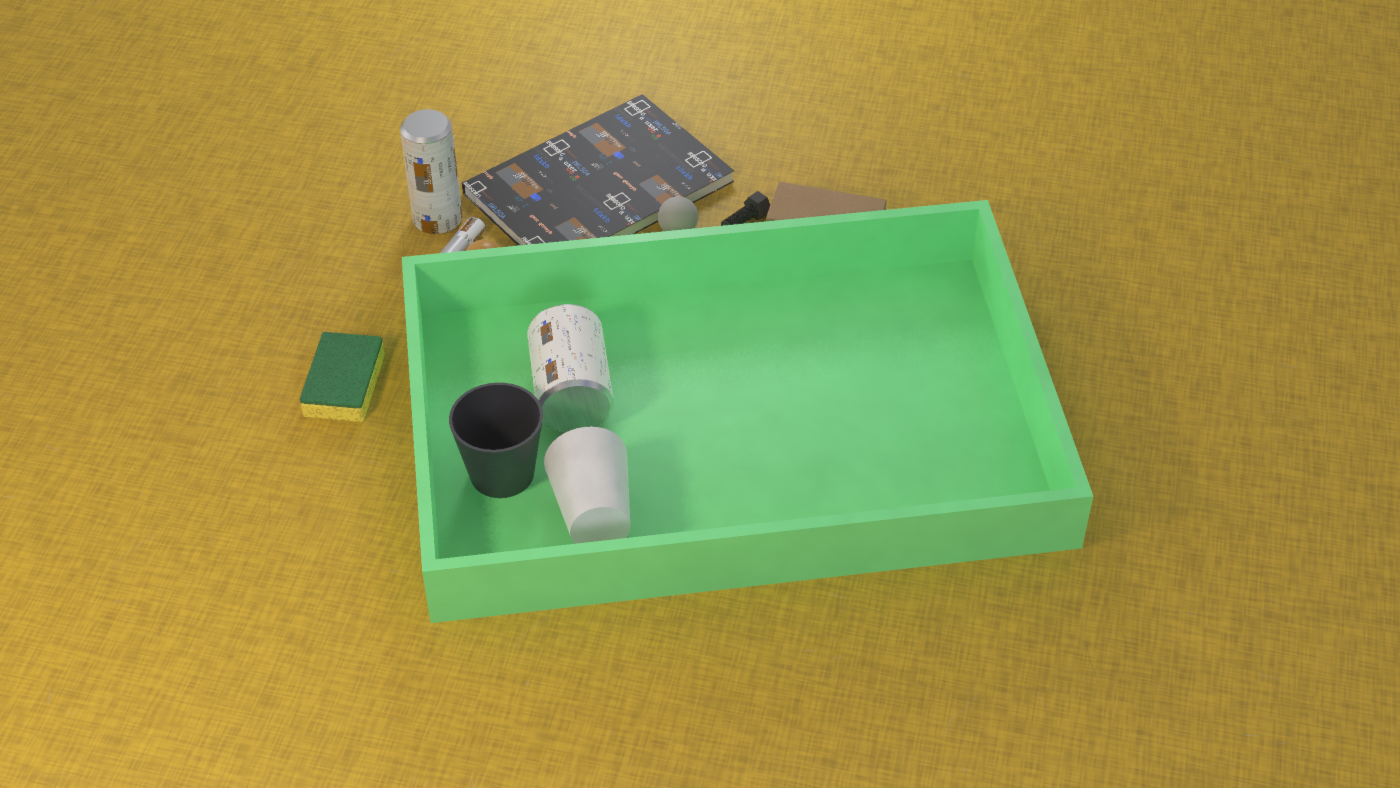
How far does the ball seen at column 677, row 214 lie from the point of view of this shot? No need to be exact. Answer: About 2.1 meters.
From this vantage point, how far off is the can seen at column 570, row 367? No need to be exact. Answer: About 1.9 meters.
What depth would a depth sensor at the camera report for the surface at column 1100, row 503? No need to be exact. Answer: About 1.9 meters.
